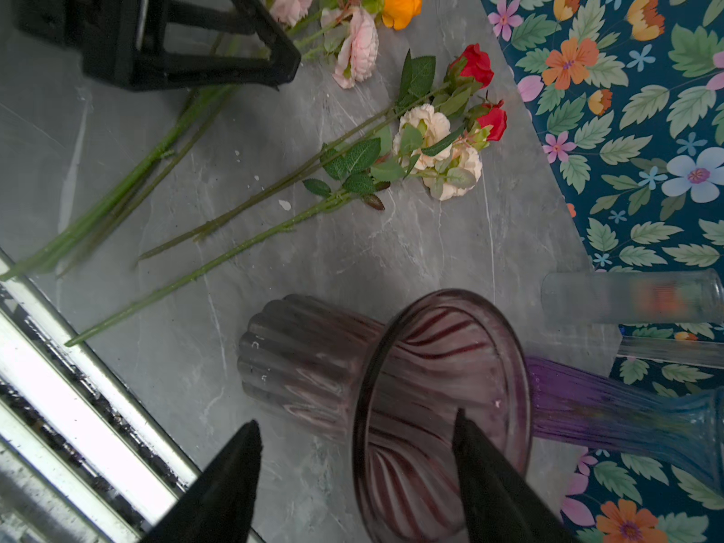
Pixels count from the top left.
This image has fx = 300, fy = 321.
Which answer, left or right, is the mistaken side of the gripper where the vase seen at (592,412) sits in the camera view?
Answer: left
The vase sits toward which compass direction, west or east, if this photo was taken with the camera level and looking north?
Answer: east
